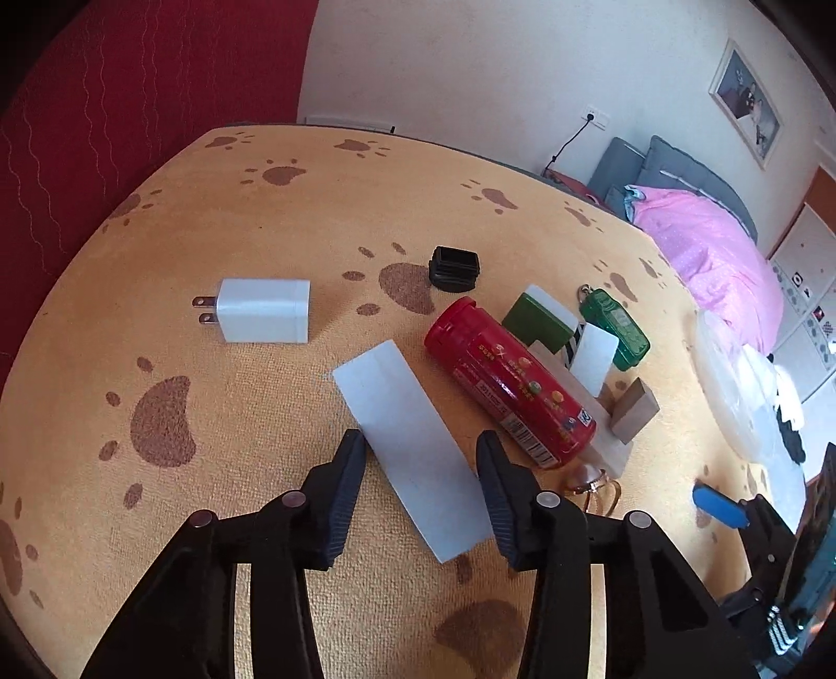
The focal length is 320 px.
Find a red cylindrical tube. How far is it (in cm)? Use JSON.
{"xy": [486, 359], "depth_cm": 14.3}
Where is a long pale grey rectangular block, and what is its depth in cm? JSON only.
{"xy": [431, 477], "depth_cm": 11.8}
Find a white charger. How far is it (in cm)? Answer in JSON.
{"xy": [254, 309], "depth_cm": 12.4}
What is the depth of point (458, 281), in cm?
19.4
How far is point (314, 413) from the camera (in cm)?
13.4
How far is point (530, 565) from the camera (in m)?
0.06
